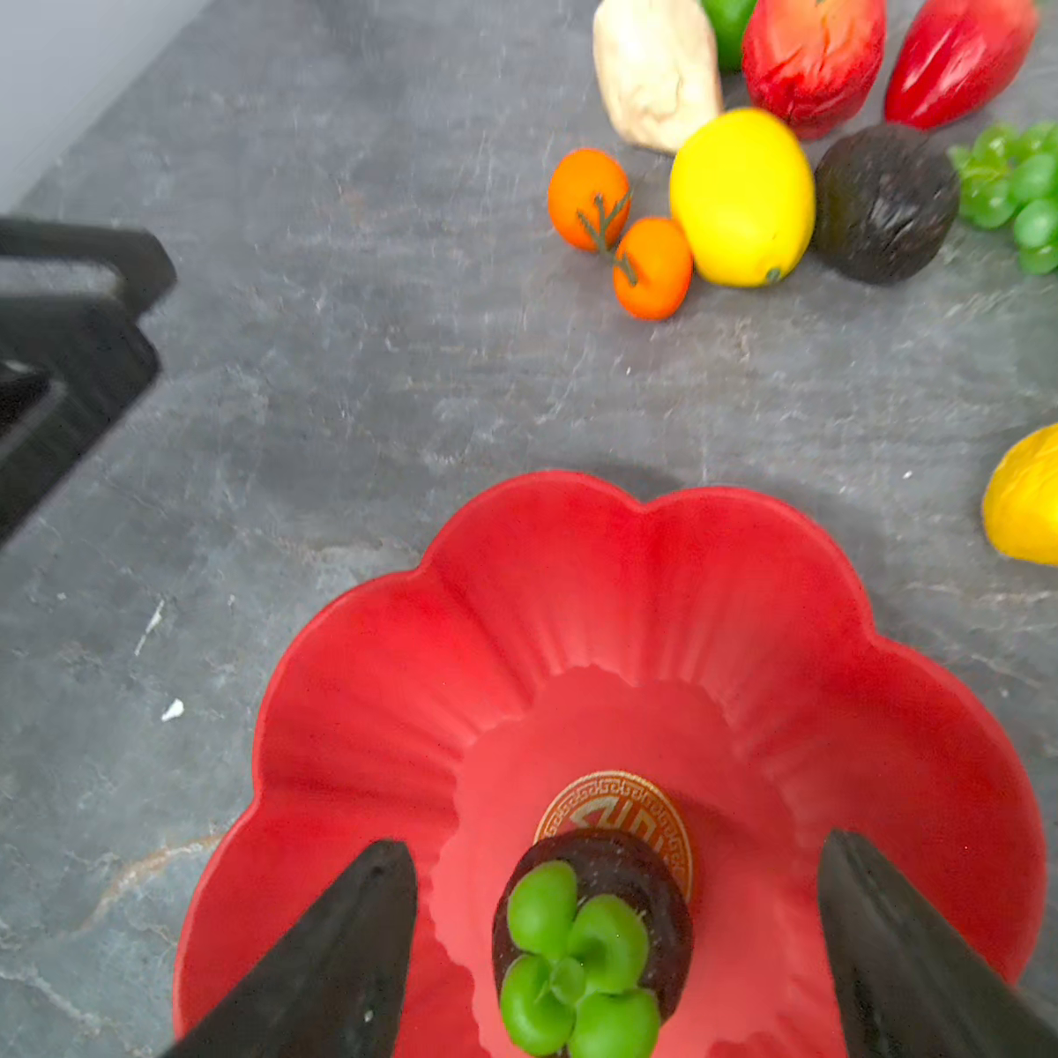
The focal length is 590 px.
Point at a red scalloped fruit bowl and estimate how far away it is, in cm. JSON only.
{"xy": [612, 596], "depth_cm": 23.3}
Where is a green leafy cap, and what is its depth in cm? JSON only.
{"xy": [592, 935], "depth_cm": 15.9}
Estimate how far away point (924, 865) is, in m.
0.174
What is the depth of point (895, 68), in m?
0.318
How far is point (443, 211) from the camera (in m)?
0.364
